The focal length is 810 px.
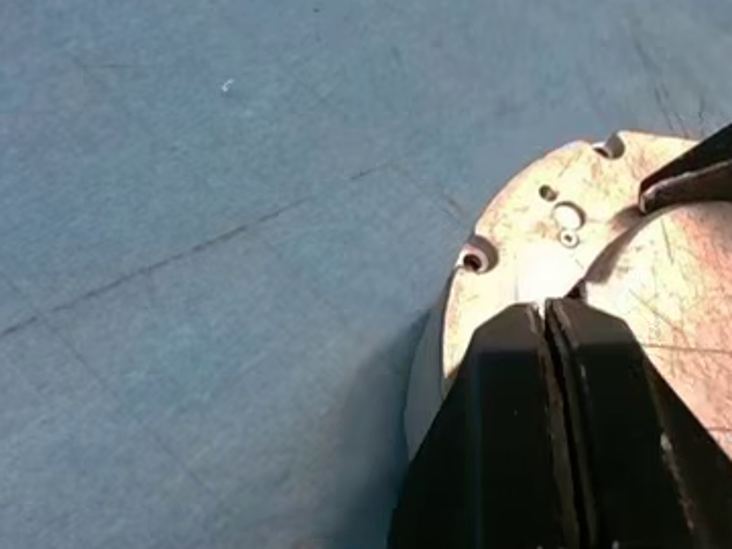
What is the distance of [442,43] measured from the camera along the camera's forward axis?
0.593 ft

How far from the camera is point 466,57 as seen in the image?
0.591ft

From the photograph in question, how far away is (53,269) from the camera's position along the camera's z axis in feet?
0.461

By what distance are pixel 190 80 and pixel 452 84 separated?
0.056 metres

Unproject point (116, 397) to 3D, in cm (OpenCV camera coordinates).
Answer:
(-4.0, 2.0, 13.7)

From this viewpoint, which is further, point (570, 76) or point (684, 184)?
point (570, 76)

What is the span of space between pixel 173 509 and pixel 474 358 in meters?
0.072

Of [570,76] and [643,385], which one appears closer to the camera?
[643,385]

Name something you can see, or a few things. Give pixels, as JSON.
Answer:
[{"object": "housing", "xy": [428, 389]}]

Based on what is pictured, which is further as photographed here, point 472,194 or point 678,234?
point 472,194

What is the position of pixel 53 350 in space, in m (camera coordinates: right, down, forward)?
(-0.050, 0.012, 0.137)

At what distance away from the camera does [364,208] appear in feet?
0.517

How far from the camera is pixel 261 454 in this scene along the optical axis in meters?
0.139

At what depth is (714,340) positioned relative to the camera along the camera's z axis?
0.103 meters

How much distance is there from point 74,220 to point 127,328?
22 mm

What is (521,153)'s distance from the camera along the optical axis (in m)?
0.171

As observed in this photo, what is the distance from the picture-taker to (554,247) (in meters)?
0.111
